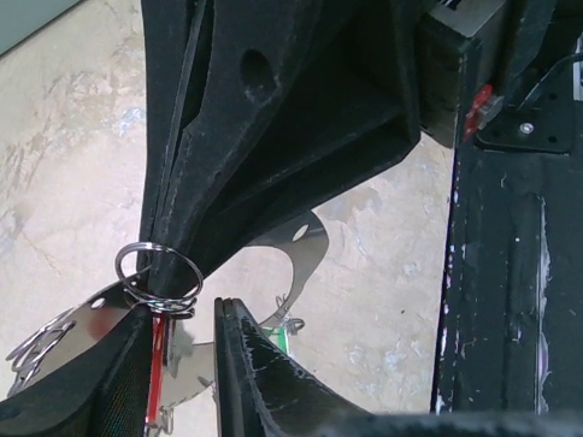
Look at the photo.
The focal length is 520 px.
Query: Can you tell how far the surface at (3, 145) is from the camera (metres)? Leave out the unit.
Result: 0.46
Query: Can you tell how far the surface at (541, 266) is from the camera (metres)? Leave out the unit.
Result: 0.39
Query: Can you tell how far the surface at (420, 340) is from the camera (metres)? Leave out the unit.
Result: 0.38
Query: Can you tell how far the surface at (263, 146) is from the camera (metres)? Leave out the unit.
Result: 0.12
Query: Can you tell how far the surface at (512, 341) is from the camera (metres)? Leave out the unit.
Result: 0.37
Query: Can you tell how far the surface at (37, 241) is from the camera (metres)? Leave out the unit.
Result: 0.42
Query: I'd like the distance from the camera to the surface at (18, 41). I need it in metres. Leave out the unit.
Result: 0.50
